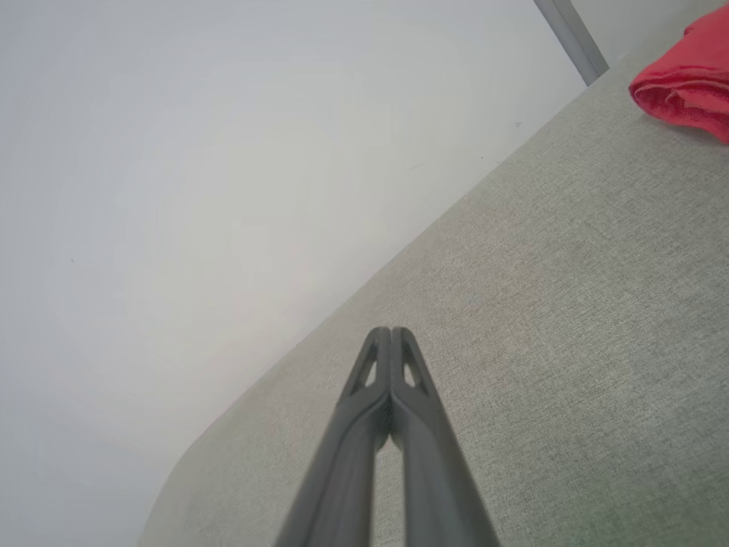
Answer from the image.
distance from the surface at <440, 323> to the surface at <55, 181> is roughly 20 inches
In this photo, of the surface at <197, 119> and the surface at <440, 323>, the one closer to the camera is the surface at <440, 323>.
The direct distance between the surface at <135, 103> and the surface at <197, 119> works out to 3 inches.
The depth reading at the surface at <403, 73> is 19 inches.
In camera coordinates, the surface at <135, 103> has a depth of 18 inches.
